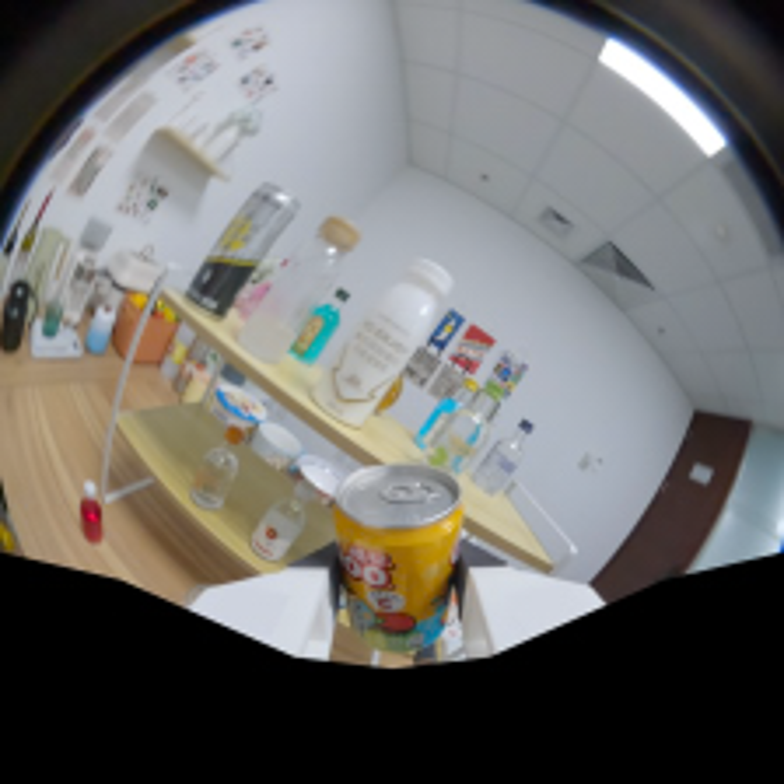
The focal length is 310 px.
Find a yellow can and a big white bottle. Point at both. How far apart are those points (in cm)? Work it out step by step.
Yellow can: pixel (400, 558), depth ~ 8.8 cm
Big white bottle: pixel (390, 341), depth ~ 23.0 cm
Gap in the image plane ~ 9.3 cm
Depth gap = 23.0 - 8.8 = 14.2 cm
Straight-line distance = sqrt(gap in the image plane**2 + depth gap**2) = sqrt(9.3**2 + 14.2**2) = 17.0 cm
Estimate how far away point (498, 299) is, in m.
1.985
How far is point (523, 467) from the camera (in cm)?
202.9
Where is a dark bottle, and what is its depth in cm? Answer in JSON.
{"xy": [243, 250], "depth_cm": 24.0}
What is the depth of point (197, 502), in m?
0.254
